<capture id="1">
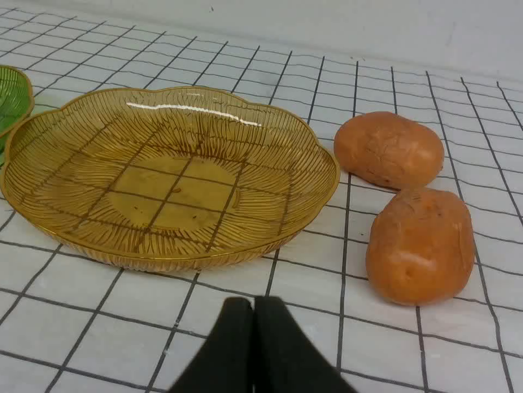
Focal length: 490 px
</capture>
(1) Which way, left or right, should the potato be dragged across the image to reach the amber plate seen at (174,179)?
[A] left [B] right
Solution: A
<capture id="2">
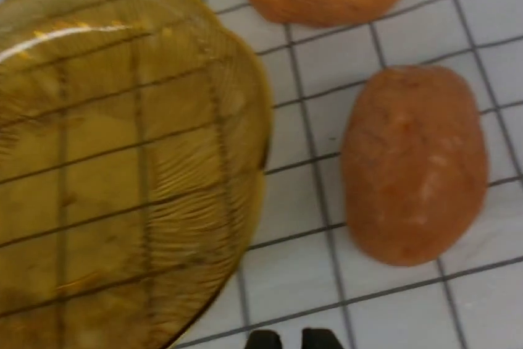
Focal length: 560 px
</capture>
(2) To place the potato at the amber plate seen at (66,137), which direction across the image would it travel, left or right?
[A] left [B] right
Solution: A
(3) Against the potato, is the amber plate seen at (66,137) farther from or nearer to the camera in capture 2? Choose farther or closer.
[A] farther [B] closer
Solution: A
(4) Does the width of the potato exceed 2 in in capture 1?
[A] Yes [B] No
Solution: A
